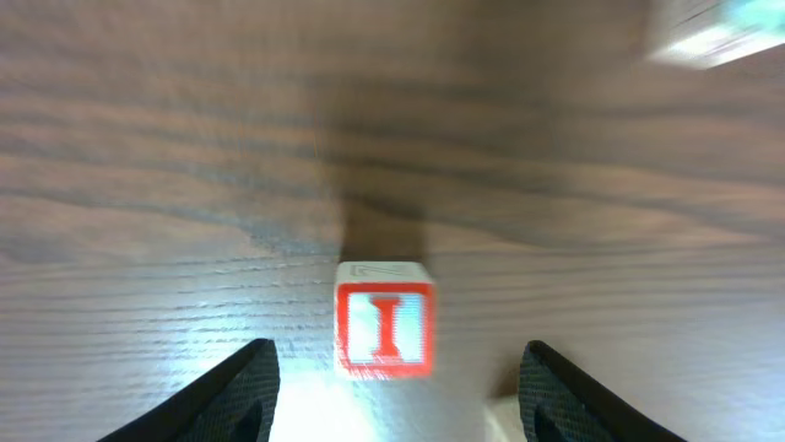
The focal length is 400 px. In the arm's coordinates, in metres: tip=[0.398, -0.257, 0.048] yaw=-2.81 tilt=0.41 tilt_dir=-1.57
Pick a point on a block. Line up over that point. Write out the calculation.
Block: at (385, 292)
Where the gripper would land: (380, 326)
Error right in the image ≈ 0.002 m
Error up in the image ≈ 0.011 m
Image right, in the arm's axes = (cos(yaw), sin(yaw)) = (cos(-2.81), sin(-2.81)) = (-0.946, -0.326)
Image up, in the arm's axes = (-sin(yaw), cos(yaw)) = (0.326, -0.946)
Move = error right × image right + error up × image up = 0.002 × (-0.946, -0.326) + 0.011 × (0.326, -0.946) = (0.002, -0.011) m
Target = tip + move = (0.398, -0.257) + (0.002, -0.011) = (0.400, -0.268) m
Distance to move = √(0.002² + (-0.011)²) = 0.011 m
Already lined up (within 0.02 m)? 0.011 < 0.02, so yes
